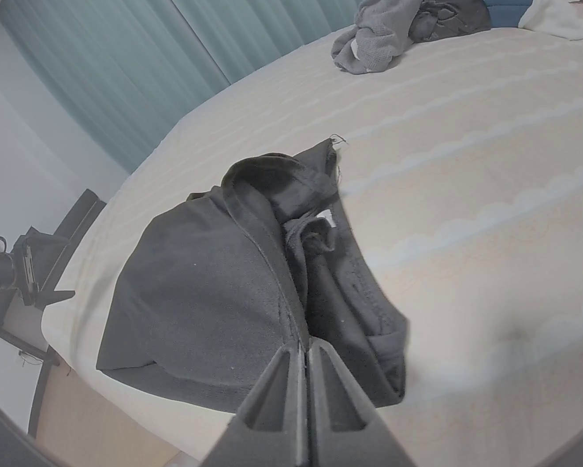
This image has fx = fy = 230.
Measured from the camera, the point at (102, 169) is 76 inches away.
Relative to the camera, the point at (199, 268) sits at a depth of 7 inches.
The distance between the lens and the point at (212, 391) is 5 inches.
The range from the camera to the point at (479, 83) is 7 inches.
Along the camera's viewing axis, the point at (508, 172) is 5 inches out.
The estimated depth of the point at (116, 297) from the camera is 9 inches.
From the lens, the point at (370, 129) is about 9 inches away.
The straight-line distance between the point at (370, 129) and the point at (479, 83) is 6 inches.
